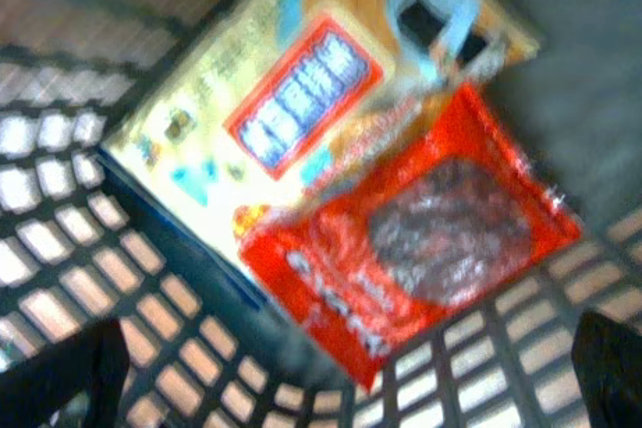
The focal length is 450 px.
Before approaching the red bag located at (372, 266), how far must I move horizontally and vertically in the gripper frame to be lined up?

1.2 centimetres to the right, 9.6 centimetres down

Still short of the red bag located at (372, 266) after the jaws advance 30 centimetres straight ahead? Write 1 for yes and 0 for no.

0

